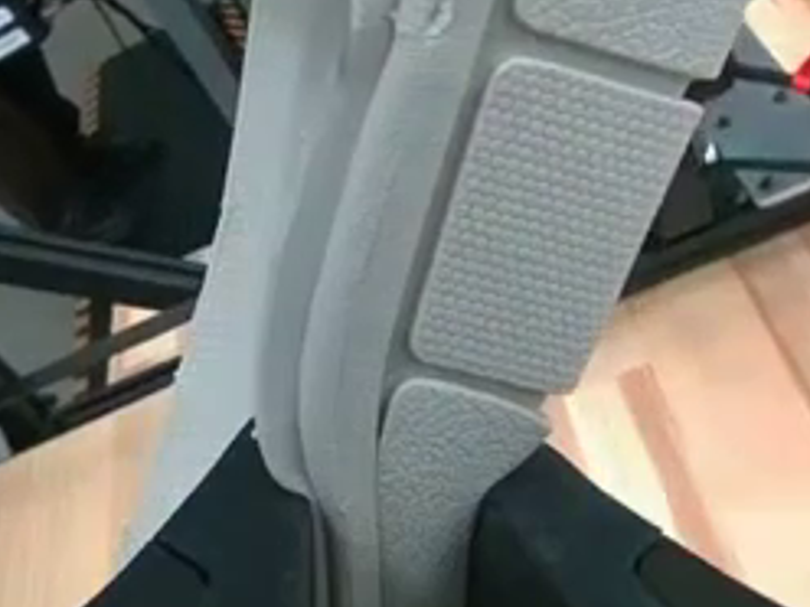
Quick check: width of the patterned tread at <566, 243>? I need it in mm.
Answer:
15 mm wide.
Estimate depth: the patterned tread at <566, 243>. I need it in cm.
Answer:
I'd estimate 8.1 cm.
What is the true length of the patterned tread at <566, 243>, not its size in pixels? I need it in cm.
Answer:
Approximately 2.4 cm.
